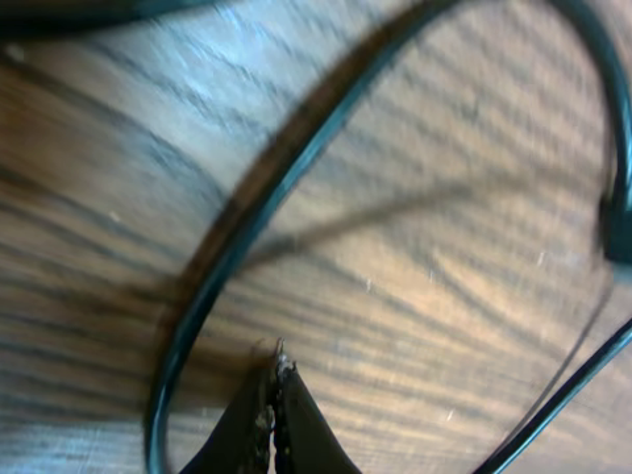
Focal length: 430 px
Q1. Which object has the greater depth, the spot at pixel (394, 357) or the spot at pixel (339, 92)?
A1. the spot at pixel (394, 357)

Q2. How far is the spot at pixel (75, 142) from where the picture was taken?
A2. approximately 6.0 cm

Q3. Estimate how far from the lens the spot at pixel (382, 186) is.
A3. approximately 9.2 cm

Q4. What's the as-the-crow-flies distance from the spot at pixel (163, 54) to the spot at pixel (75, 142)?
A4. approximately 1.9 cm

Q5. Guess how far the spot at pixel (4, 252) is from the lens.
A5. approximately 6.0 cm

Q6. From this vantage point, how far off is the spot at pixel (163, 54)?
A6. approximately 6.2 cm

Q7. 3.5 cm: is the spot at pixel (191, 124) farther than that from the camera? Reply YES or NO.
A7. YES

